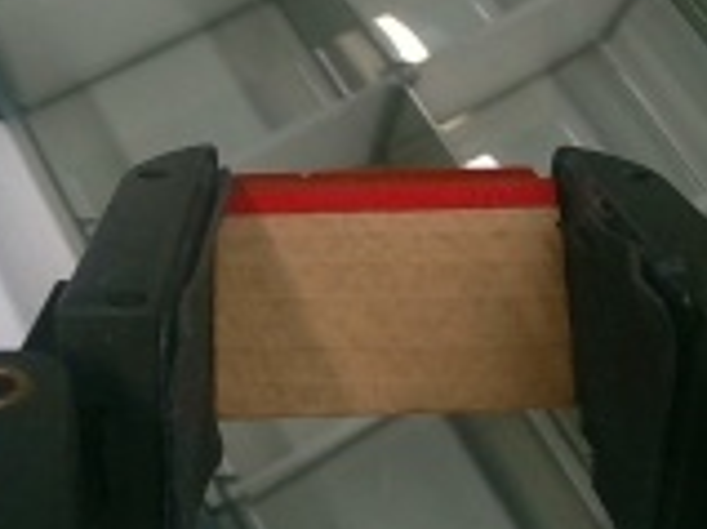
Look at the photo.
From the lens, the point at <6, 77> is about 18cm away.
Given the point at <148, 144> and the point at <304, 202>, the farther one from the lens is the point at <148, 144>.
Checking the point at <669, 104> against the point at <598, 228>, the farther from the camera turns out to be the point at <669, 104>.
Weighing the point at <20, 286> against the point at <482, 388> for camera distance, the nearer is the point at <482, 388>.
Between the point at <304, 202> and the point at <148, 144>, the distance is 13cm.
